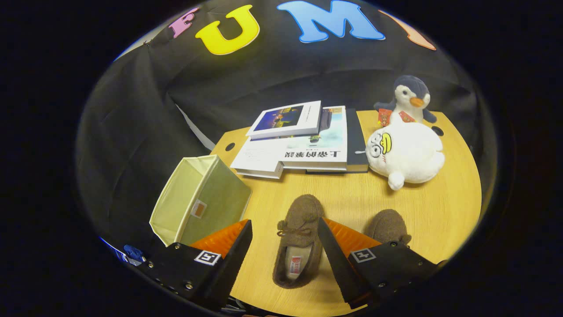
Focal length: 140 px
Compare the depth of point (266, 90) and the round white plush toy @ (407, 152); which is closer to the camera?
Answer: The round white plush toy @ (407, 152)
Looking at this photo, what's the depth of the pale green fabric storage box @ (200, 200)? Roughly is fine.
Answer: 24 cm
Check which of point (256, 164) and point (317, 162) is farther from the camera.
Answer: Point (256, 164)
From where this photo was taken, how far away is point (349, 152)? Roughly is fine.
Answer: 33 cm
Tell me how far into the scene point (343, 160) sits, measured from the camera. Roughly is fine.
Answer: 28 cm
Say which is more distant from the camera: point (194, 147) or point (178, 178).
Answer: Point (194, 147)
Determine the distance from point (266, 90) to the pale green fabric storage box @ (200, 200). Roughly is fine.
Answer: 59 cm
